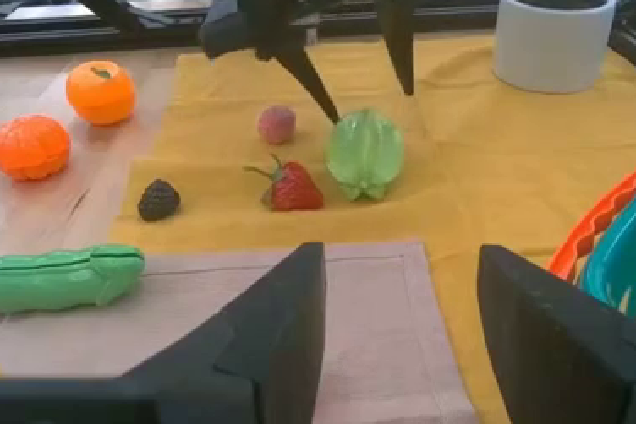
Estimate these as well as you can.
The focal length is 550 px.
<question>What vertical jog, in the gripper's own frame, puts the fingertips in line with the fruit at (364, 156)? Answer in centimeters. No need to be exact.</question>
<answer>5 cm down</answer>
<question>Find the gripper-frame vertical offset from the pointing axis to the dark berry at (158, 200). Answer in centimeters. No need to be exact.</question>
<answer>7 cm down</answer>
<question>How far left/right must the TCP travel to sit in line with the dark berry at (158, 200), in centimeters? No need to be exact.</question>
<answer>13 cm to the left</answer>
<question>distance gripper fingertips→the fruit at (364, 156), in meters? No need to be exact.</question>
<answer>Roughly 0.26 m</answer>
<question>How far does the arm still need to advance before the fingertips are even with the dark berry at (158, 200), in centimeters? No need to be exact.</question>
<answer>Roughly 23 cm</answer>
